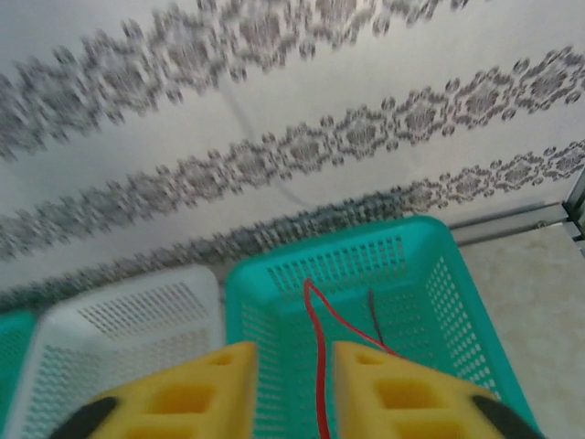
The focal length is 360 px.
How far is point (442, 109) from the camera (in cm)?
35.0
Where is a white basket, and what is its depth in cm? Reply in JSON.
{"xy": [116, 334], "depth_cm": 52.9}
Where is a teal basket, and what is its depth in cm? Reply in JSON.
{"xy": [431, 315], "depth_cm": 43.7}
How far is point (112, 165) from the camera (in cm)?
36.5
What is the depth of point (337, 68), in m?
0.303
